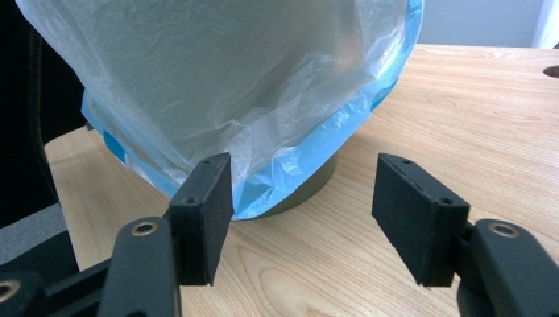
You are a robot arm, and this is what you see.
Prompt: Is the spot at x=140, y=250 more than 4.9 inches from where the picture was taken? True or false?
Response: false

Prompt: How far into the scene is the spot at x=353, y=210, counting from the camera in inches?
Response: around 8.7 inches

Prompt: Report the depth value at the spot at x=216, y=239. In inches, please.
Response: around 3.3 inches

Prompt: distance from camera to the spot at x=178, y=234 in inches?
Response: around 2.8 inches

